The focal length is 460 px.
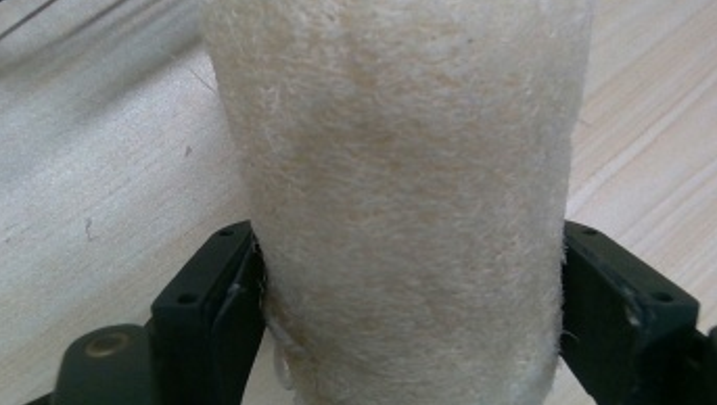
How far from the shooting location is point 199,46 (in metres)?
0.11

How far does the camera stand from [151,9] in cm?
10.7

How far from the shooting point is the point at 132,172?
0.11 meters

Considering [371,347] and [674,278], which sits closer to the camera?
[371,347]

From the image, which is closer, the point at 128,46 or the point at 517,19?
the point at 517,19

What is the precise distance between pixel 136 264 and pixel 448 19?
9.6 cm

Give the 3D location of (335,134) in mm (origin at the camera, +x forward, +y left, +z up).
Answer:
(52, 3, 8)

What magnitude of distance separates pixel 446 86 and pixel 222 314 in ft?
0.15

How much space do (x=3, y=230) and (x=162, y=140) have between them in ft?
0.13

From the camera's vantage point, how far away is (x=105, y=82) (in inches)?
4.14

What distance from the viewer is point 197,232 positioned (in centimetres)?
11.4

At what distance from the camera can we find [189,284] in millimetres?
70

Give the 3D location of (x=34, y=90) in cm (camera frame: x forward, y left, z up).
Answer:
(10.2, 7.2, 2.5)

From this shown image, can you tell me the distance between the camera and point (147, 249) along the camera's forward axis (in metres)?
0.11

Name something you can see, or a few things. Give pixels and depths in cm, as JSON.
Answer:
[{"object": "loofah", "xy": [398, 199], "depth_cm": 5.3}]

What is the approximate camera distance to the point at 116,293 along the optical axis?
110 millimetres

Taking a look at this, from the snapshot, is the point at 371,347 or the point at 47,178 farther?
the point at 47,178
